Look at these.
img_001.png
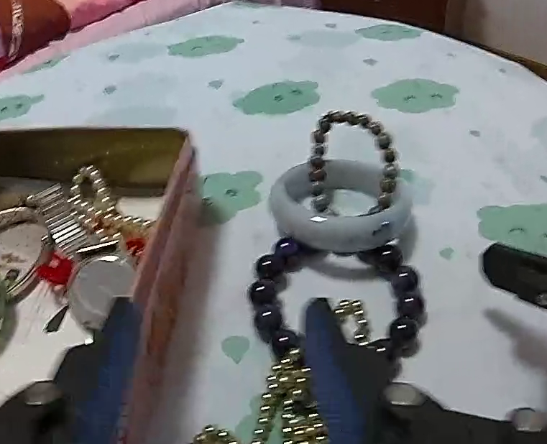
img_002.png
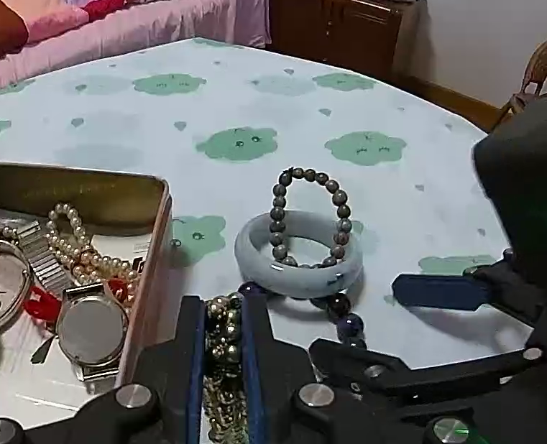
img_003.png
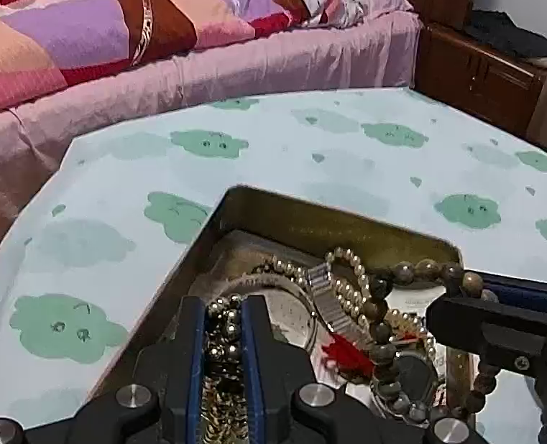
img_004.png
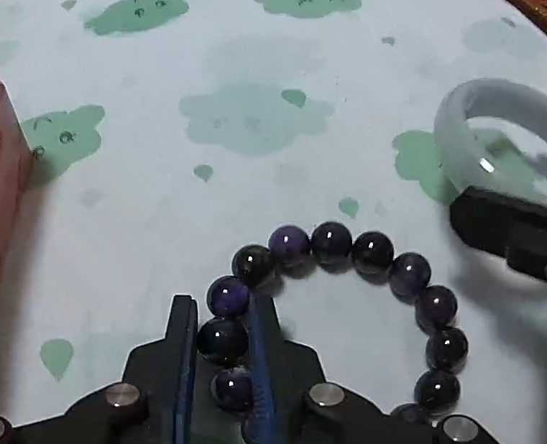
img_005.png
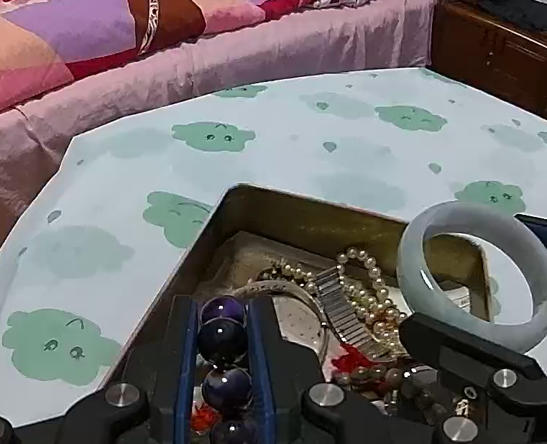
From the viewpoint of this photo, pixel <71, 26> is 0.719 m away.
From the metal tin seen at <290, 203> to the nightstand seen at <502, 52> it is 1.501 m.
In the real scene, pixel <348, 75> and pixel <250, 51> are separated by 0.572 m, point to point.
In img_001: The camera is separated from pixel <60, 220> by 0.223 m.
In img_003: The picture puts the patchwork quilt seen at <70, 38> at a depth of 0.738 m.
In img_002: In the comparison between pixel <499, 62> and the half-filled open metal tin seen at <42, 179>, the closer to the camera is the half-filled open metal tin seen at <42, 179>.
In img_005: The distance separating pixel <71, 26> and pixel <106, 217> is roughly 0.642 m.
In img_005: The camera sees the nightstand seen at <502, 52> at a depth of 1.357 m.
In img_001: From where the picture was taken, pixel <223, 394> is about 0.161 m away.
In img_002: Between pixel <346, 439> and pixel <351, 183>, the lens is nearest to pixel <346, 439>.
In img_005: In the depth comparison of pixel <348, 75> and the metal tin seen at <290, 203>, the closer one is the metal tin seen at <290, 203>.
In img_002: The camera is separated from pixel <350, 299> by 0.245 m.
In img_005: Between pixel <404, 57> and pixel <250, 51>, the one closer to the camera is pixel <250, 51>.
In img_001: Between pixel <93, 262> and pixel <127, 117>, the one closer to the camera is pixel <93, 262>.
